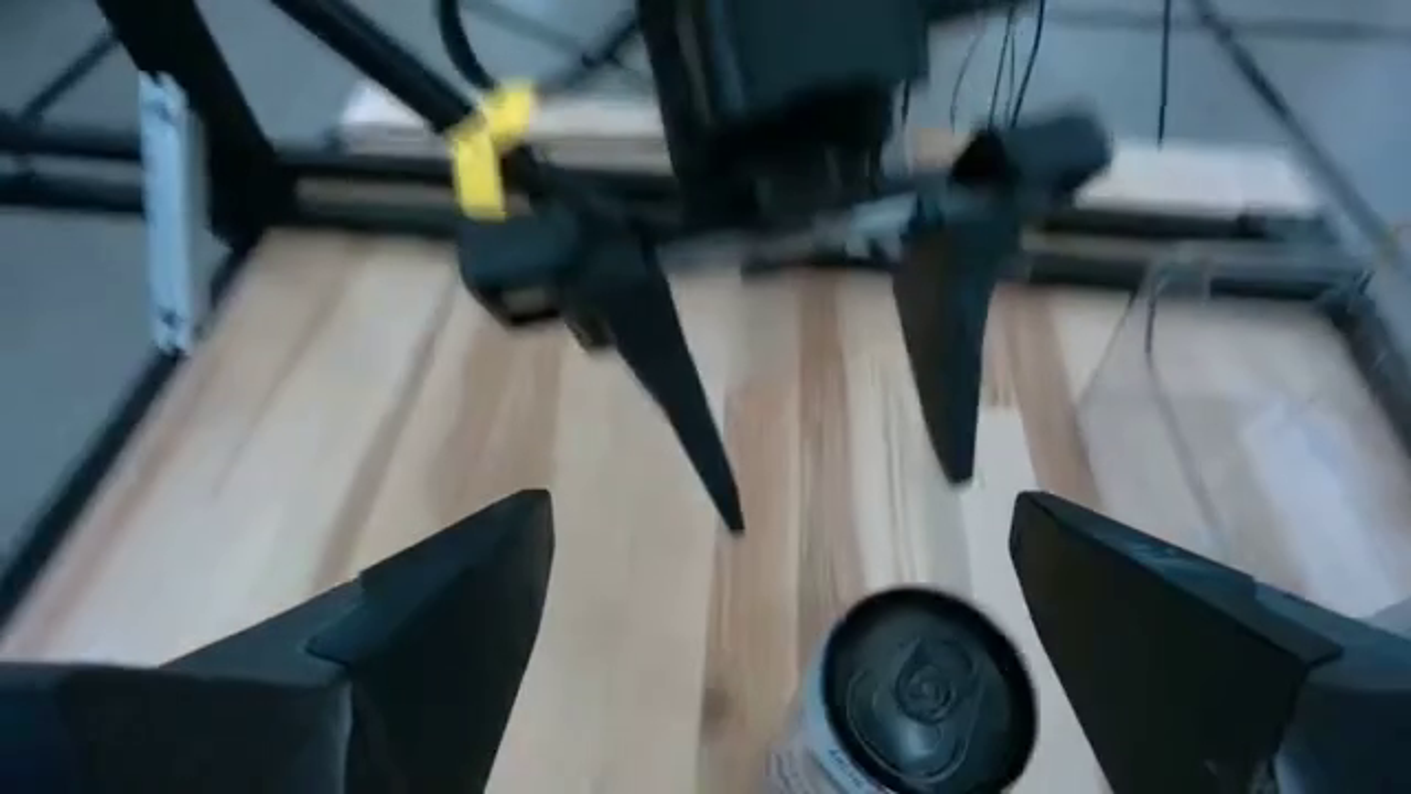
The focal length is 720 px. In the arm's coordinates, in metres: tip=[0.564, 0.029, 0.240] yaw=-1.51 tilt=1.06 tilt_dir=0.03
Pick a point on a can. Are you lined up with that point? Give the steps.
Can: at (913, 720)
Where the gripper would land if lowered straight down: below the picture
Offset right in the picture ≈ 0.037 m
Offset up in the picture ≈ -0.006 m, after correcting for the viewing angle (in raw pixels, the point is above the landing spot)
Picture right, in the arm's axes = (cos(yaw), sin(yaw)) = (cos(-1.51), sin(-1.51)) = (0.061, -0.998)
Picture up, in the arm's axes = (-sin(yaw), cos(yaw)) = (0.998, 0.061)
Move = offset right * picture right + offset up * picture up = 0.037 * (0.061, -0.998) + (-0.006) * (0.998, 0.061) = (-0.004, -0.037) m
Target = tip + move = (0.564, 0.029) + (-0.004, -0.037) = (0.560, -0.008) m
Distance to move = sqrt((-0.004)^2 + (-0.037)^2) = 0.037 m
Lined up (within 0.02 m)? 0.037 >= 0.02, so no
